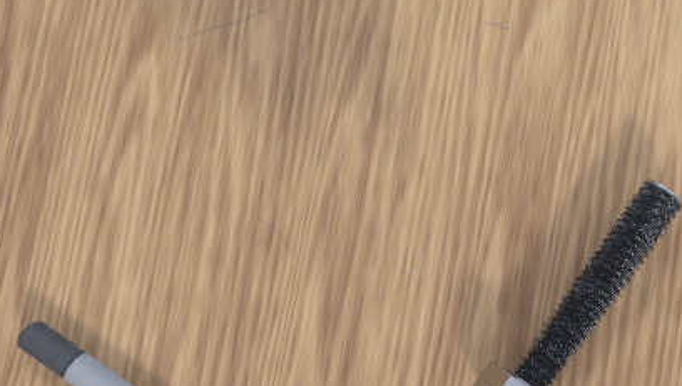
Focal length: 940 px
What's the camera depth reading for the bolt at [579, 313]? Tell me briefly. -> Maybe 21.7 centimetres.
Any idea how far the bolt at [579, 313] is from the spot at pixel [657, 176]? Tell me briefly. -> 4.4 centimetres or so.
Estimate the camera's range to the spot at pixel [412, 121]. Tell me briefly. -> Estimated at 24.2 centimetres.
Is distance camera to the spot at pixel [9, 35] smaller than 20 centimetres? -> no
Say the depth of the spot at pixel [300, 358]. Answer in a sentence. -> Its depth is about 23.8 centimetres.
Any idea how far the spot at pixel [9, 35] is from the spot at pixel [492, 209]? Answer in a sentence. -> It's about 13.1 centimetres.
